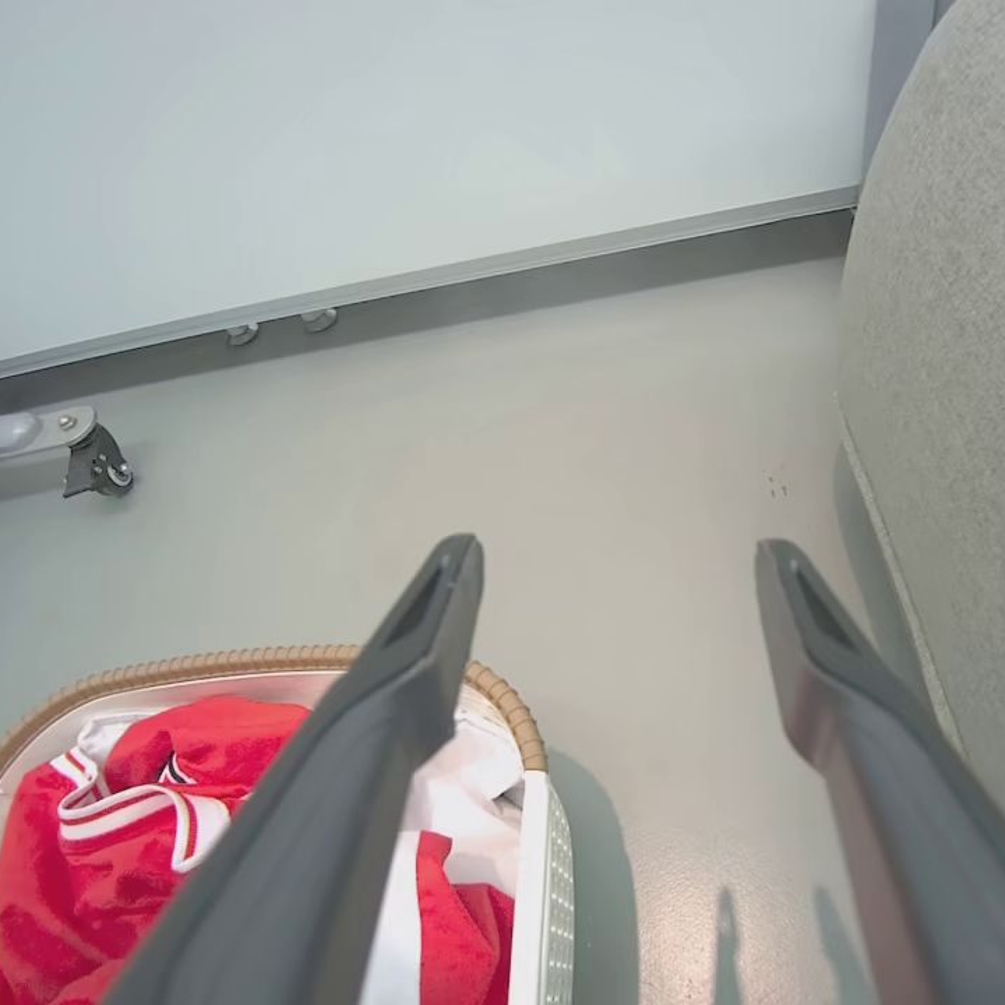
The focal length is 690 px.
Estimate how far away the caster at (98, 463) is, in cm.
68.0
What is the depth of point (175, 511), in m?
0.66
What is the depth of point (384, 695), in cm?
7.9
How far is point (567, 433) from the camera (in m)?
0.62
